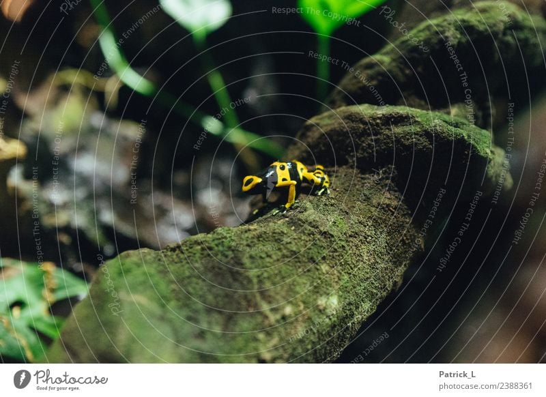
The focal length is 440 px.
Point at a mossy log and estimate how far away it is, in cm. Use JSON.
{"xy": [288, 252], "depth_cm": 15.5}
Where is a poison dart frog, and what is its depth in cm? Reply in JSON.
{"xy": [286, 181], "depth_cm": 17.5}
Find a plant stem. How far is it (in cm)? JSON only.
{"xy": [217, 83], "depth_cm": 22.5}
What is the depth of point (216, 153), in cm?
23.0
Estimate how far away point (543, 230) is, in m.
0.206
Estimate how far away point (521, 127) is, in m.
0.212
